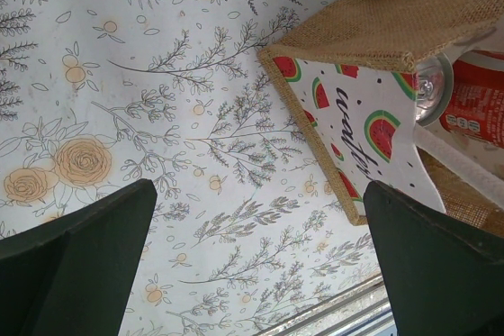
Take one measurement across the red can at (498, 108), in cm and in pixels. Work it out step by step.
Physical size ≈ 6.3 cm
Endpoints: (495, 145), (503, 55)
Apparent size = √((503 - 495)² + (145 - 55)²) = 90 px
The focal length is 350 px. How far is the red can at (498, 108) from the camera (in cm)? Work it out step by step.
Distance from the camera = focal length × physical size / apparent size = 350 × 6.3 / 90 = 24.5 cm
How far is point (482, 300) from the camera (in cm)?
7.0
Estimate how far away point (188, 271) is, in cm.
32.4
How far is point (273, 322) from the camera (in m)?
0.38
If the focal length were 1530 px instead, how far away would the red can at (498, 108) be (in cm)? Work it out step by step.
Distance from the camera = focal length × physical size / apparent size = 1530 × 6.3 / 90 = 107.1 cm
